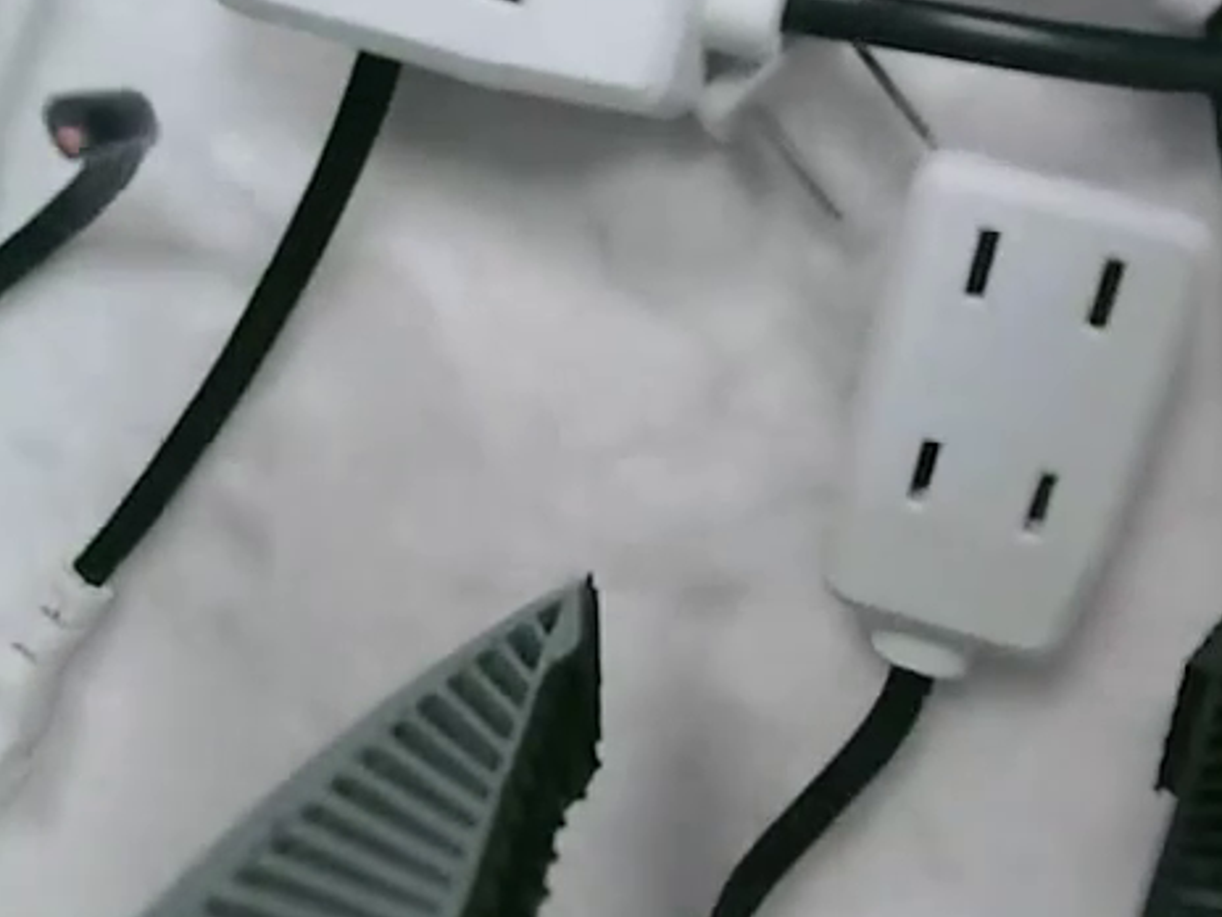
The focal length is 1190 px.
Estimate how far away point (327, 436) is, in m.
0.16
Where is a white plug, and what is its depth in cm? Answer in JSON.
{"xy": [1033, 314], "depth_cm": 12.4}
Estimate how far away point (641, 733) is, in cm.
16.2
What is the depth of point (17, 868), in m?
0.19
